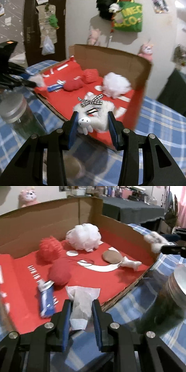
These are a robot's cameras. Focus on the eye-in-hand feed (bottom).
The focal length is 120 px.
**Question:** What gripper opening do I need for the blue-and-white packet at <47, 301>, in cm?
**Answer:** 2.8 centimeters

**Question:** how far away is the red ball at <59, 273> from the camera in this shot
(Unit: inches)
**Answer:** 9.2 inches

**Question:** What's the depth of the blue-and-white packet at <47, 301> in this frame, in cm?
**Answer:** 20.1 centimeters

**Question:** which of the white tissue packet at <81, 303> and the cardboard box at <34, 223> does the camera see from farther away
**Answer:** the cardboard box

